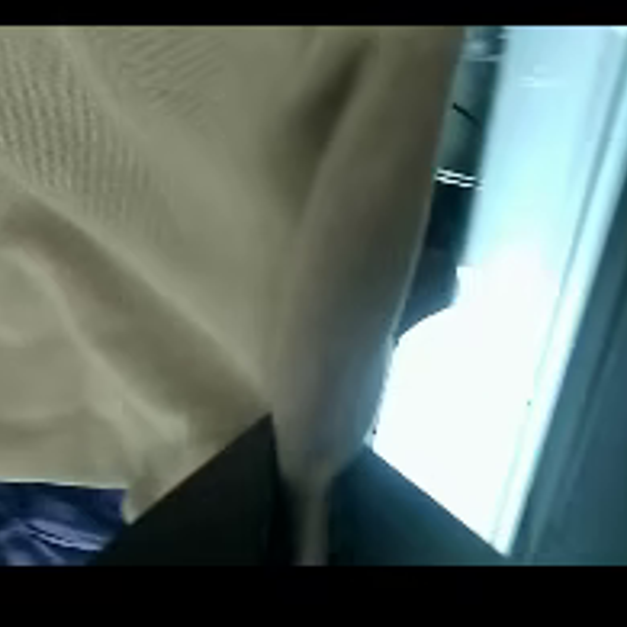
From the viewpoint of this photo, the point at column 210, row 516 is 11.0 cm away.
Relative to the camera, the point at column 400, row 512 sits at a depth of 11.4 cm.
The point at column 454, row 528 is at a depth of 11.1 cm.
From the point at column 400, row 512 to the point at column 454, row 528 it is 0.8 cm.
